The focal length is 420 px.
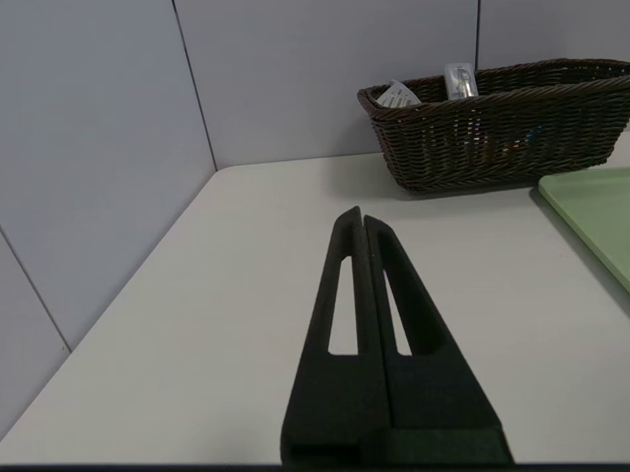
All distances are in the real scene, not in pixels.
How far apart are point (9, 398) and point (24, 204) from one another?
13.4 cm

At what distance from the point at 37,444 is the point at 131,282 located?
17.6 centimetres

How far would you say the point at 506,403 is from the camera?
0.242 meters

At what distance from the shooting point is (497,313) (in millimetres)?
309

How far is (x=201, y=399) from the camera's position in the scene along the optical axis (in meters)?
0.280

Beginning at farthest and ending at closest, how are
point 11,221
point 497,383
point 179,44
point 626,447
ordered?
point 179,44
point 11,221
point 497,383
point 626,447

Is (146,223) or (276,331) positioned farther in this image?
(146,223)

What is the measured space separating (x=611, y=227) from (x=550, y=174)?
0.109 meters

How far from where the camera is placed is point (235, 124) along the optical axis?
2.133 ft

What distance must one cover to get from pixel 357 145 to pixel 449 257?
318 millimetres

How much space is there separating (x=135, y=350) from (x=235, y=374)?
3.65 inches

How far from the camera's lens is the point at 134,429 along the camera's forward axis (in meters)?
0.266

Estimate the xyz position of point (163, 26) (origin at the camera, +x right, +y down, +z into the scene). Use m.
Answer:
(-0.192, -0.265, 0.538)

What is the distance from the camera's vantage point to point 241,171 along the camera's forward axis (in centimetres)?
66.4

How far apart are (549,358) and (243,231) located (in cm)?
33.0

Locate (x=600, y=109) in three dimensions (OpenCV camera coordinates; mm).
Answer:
(285, -126, 410)

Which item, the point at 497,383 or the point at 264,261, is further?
the point at 264,261

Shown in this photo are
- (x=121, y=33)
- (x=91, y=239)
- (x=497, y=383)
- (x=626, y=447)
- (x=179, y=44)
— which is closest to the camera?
(x=626, y=447)

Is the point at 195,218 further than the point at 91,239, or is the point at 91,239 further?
the point at 195,218

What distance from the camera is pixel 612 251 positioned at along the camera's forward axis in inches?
13.77

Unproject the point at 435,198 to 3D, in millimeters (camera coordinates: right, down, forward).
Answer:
(141, -44, 491)

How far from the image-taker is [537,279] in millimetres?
335

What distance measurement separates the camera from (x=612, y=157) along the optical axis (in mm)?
527
